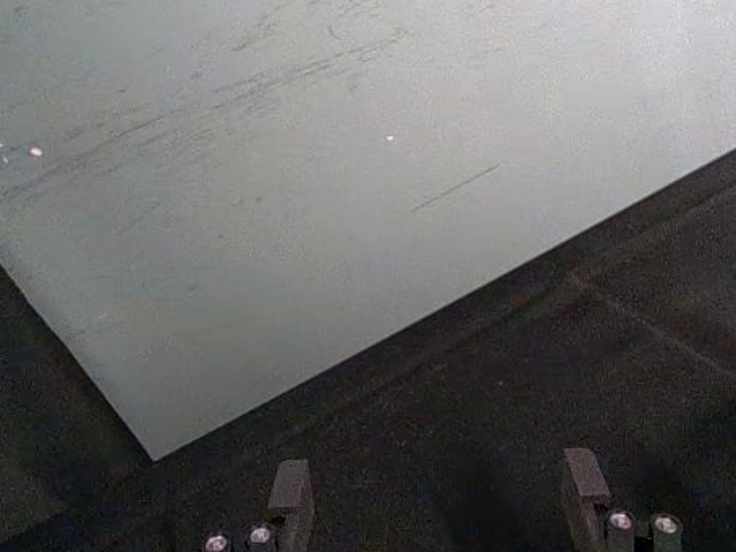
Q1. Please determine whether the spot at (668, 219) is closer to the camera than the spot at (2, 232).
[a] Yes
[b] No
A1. a

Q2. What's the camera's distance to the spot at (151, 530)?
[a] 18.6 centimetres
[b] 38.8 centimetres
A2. b

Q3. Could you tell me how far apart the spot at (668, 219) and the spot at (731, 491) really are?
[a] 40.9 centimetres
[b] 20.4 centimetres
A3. b

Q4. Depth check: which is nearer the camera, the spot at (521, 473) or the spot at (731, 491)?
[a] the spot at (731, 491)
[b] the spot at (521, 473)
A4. a

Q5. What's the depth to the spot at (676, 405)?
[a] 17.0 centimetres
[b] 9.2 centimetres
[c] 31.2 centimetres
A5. c

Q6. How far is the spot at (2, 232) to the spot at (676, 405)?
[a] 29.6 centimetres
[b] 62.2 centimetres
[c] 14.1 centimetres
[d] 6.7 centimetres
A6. b

